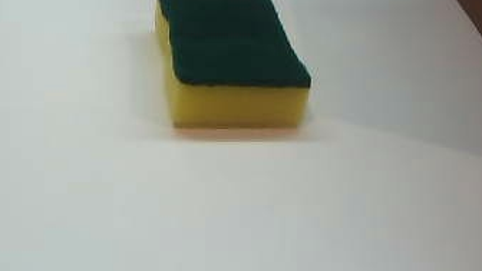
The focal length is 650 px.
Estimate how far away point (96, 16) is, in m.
0.424
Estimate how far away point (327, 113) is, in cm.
35.6
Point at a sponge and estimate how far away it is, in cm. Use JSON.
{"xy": [237, 73], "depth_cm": 32.9}
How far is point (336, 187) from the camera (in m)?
0.309
